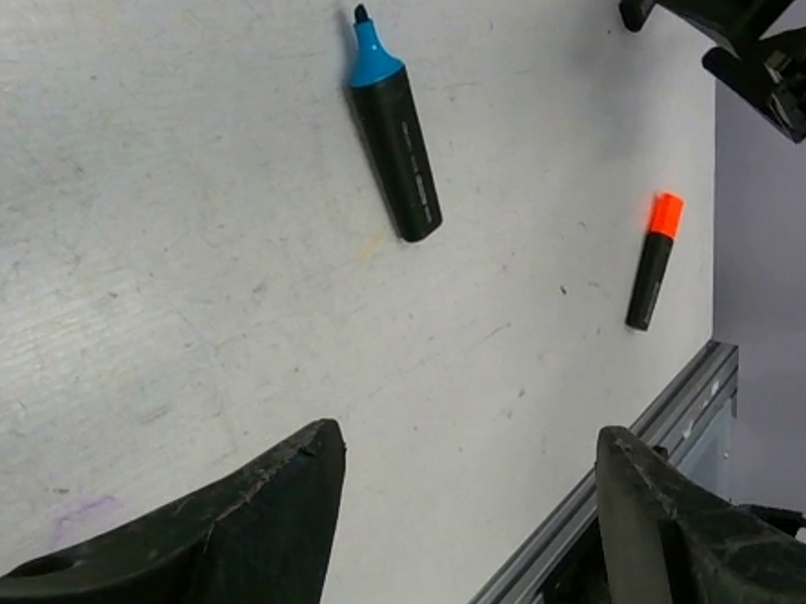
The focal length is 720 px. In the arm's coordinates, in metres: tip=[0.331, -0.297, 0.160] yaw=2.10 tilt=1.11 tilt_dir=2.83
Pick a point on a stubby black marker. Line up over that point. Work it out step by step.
Stubby black marker: pixel (379, 84)
Where the gripper would land: (103, 350)
Offset right in the image ≈ 0.111 m
Offset up in the image ≈ 0.090 m
Image right, in the arm's axes = (cos(yaw), sin(yaw)) = (cos(2.10), sin(2.10)) = (-0.505, 0.863)
Image up, in the arm's axes = (-sin(yaw), cos(yaw)) = (-0.863, -0.505)
Move = offset right × image right + offset up × image up = 0.111 × (-0.505, 0.863) + 0.090 × (-0.863, -0.505) = (-0.134, 0.050) m
Target = tip + move = (0.331, -0.297) + (-0.134, 0.050) = (0.197, -0.247) m
Length of the move = √((-0.134)² + 0.050²) = 0.143 m
Already lined up (within 0.02 m)? 0.143 ≥ 0.02, so no
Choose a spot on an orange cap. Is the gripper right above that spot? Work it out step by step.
Orange cap: pixel (670, 206)
Where the gripper would land: (103, 350)
Offset right in the image ≈ 0.425 m
Offset up in the image ≈ 0.033 m
Image right, in the arm's axes = (cos(yaw), sin(yaw)) = (cos(2.10), sin(2.10)) = (-0.505, 0.863)
Image up, in the arm's axes = (-sin(yaw), cos(yaw)) = (-0.863, -0.505)
Move = offset right × image right + offset up × image up = 0.425 × (-0.505, 0.863) + 0.033 × (-0.863, -0.505) = (-0.243, 0.350) m
Target = tip + move = (0.331, -0.297) + (-0.243, 0.350) = (0.088, 0.053) m
Length of the move = √((-0.243)² + 0.350²) = 0.426 m
Lined up (within 0.02 m)? 0.426 ≥ 0.02, so no
